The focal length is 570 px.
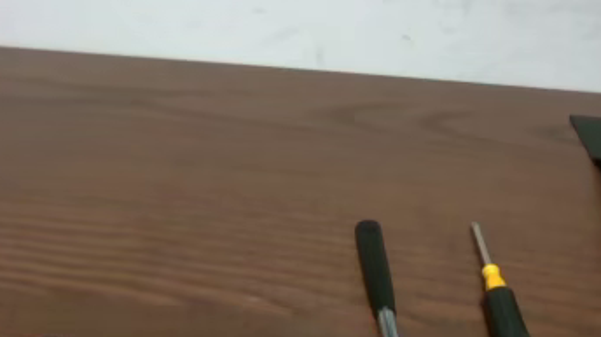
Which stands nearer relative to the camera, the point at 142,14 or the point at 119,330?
the point at 119,330

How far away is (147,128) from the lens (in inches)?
20.13

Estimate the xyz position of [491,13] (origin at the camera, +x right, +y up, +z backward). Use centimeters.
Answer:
(19.1, 15.5, -54.8)

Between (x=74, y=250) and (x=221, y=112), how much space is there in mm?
207

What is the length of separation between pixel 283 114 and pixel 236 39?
123 millimetres

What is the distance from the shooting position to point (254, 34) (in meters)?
0.601

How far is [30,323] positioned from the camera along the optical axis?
323 millimetres

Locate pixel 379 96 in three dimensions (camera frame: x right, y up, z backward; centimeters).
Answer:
(8.1, 7.2, -56.7)

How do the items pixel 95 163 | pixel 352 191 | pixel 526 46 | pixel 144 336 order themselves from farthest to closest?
pixel 526 46
pixel 95 163
pixel 352 191
pixel 144 336

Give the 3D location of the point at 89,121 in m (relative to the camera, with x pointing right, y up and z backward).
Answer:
(-0.183, 0.041, -0.520)

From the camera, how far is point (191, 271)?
1.167 ft

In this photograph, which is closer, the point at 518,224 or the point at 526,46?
the point at 518,224

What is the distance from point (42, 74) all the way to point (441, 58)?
410 millimetres

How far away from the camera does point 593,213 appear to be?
1.317 feet

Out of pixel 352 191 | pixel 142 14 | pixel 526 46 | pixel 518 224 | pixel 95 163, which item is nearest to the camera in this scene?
pixel 518 224

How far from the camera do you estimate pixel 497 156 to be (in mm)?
470

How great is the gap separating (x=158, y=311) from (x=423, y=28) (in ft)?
1.268

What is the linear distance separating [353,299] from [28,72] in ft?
1.484

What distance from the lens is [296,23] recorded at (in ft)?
1.925

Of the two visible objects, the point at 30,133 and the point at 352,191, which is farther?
the point at 30,133

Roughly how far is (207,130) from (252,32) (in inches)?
5.73

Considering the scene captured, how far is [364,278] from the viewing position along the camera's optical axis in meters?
0.343

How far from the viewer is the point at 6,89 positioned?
575 millimetres
